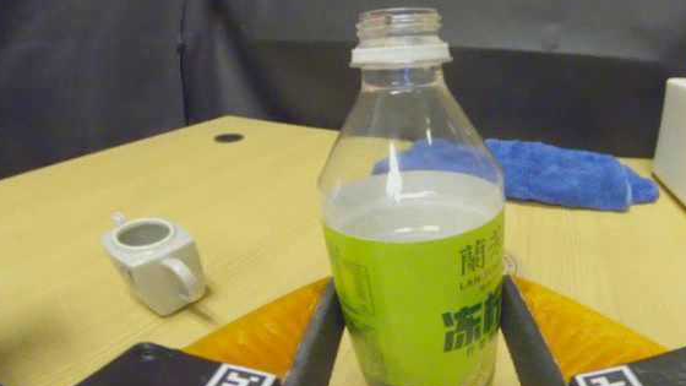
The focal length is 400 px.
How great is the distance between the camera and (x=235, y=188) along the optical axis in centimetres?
50.5

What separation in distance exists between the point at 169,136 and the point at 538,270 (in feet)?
2.348

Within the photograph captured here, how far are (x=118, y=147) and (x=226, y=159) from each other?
249mm

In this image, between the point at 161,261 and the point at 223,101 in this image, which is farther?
the point at 223,101

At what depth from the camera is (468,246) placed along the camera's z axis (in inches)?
4.16

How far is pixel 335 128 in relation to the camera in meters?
0.782

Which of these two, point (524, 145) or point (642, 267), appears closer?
point (642, 267)

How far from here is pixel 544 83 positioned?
516 mm

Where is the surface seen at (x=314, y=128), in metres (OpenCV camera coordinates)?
(-0.061, -0.149, 0.799)

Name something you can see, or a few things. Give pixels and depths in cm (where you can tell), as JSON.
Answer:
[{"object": "water bottle", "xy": [412, 245]}, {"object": "lidless teapot", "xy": [157, 262], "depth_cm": 24.1}]

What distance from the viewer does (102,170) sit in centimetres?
53.5

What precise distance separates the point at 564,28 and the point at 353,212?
0.547 metres

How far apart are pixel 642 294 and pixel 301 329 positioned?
0.895 feet

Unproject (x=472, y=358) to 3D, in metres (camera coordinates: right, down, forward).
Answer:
(0.042, 0.071, 0.126)

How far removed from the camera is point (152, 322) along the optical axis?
25.5 centimetres

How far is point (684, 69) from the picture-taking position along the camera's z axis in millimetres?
376

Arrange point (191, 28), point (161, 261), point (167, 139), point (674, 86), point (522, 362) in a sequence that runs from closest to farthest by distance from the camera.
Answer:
point (522, 362)
point (161, 261)
point (674, 86)
point (167, 139)
point (191, 28)

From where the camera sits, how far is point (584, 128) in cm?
51.3
